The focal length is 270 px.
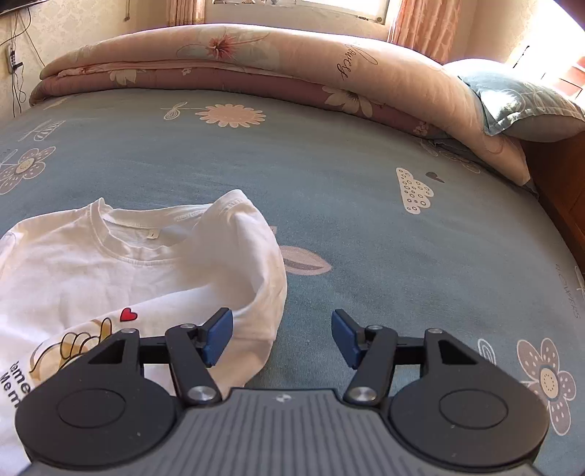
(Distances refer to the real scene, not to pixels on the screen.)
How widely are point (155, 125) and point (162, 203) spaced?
275 millimetres

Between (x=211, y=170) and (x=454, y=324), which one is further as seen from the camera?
(x=211, y=170)

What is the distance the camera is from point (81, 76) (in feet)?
2.131

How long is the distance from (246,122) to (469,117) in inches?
21.34

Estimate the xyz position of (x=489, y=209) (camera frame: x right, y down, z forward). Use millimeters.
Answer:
(405, -83, 418)

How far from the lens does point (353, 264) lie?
10.94 inches

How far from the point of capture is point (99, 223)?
0.856 feet

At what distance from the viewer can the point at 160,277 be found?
0.776 ft

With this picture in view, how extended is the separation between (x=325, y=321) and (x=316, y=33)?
73.7 centimetres

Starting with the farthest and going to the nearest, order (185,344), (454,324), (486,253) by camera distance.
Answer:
1. (486,253)
2. (454,324)
3. (185,344)

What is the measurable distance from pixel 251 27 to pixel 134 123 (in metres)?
0.414

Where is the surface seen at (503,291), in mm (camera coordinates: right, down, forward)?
(301, 54, 279)

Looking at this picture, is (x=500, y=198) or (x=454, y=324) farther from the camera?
(x=500, y=198)

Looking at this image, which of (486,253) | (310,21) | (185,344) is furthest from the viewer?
(310,21)

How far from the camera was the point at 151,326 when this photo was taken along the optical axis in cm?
18.9

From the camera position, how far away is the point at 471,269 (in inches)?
11.70

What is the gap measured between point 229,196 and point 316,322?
0.145 metres

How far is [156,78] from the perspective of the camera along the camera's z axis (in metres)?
0.648

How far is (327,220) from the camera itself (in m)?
0.318

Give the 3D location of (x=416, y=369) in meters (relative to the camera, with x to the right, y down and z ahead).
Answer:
(0.114, 0.100, 0.196)

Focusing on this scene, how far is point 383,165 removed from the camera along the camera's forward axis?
0.449 meters

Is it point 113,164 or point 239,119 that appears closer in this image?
point 113,164

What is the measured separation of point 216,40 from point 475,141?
71.4cm
